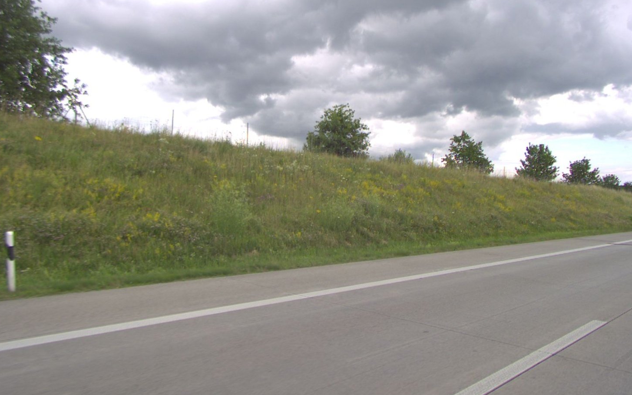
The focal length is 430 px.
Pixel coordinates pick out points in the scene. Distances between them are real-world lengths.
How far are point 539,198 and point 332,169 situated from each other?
25335 millimetres

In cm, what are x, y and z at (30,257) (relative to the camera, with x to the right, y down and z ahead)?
(-688, 140, 1000)

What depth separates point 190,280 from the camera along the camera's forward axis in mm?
8791

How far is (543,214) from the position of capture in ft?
121

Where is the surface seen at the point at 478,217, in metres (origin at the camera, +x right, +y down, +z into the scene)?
(10.47, 1.27, 28.34)

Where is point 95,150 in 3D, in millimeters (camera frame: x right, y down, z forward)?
(-8817, -1823, 16836)

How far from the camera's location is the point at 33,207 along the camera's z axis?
1210 centimetres

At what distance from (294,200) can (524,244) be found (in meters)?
10.1

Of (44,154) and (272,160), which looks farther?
(272,160)

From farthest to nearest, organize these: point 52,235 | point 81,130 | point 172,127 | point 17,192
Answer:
point 172,127 → point 81,130 → point 17,192 → point 52,235

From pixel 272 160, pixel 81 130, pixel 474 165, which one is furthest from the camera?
pixel 474 165

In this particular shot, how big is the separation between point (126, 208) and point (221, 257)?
12.5 feet

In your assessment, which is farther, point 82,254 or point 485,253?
point 485,253

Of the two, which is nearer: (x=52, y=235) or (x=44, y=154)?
(x=52, y=235)

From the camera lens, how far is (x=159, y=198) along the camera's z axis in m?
15.5

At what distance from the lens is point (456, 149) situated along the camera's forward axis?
54747 millimetres

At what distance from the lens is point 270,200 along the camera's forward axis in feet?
62.1

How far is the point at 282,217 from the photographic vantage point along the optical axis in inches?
688

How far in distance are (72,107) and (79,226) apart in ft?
41.1

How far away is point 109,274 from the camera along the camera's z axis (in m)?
8.72

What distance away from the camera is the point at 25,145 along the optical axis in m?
14.7

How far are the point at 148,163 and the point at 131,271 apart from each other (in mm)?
9230

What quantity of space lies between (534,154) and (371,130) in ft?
154
